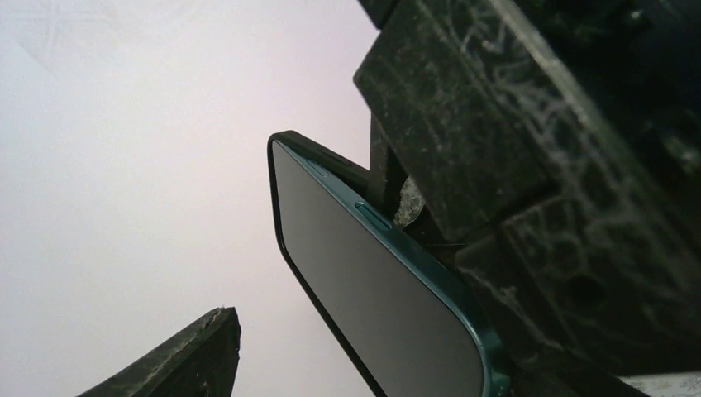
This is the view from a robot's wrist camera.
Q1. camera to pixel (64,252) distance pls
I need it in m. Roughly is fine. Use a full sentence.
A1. The depth of pixel (64,252) is 0.38 metres.

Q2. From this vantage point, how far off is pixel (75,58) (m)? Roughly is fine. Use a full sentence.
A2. Seen from the camera, pixel (75,58) lies at a depth of 0.38 metres.

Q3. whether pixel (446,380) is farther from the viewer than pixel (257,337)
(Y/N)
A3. N

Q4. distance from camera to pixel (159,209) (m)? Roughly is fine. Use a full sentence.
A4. The estimated depth of pixel (159,209) from the camera is 0.39 metres.

